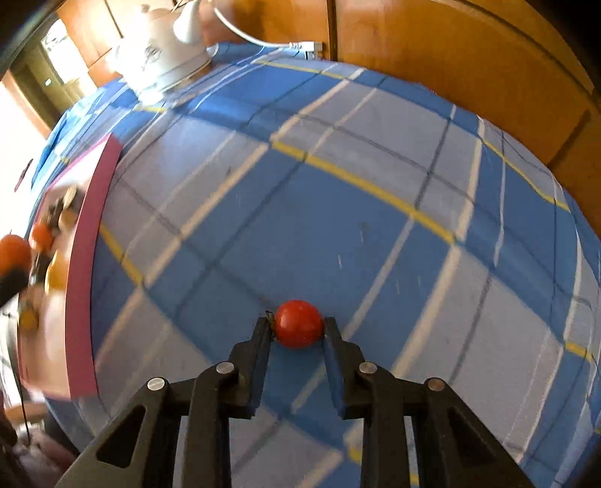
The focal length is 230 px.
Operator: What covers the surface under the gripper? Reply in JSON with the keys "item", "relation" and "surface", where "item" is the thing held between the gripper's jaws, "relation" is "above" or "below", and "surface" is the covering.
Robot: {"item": "tomato", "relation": "above", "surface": "checked cloth"}
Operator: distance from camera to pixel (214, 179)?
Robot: 17.4 centimetres
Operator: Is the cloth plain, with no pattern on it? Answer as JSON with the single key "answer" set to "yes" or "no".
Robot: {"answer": "no"}
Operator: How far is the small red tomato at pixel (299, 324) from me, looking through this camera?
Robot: 11.0 centimetres
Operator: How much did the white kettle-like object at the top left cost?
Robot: Can't tell from the photo.
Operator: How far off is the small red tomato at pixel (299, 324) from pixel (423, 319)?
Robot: 7.8 centimetres
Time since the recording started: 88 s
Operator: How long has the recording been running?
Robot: The recording has been running for 88 seconds.
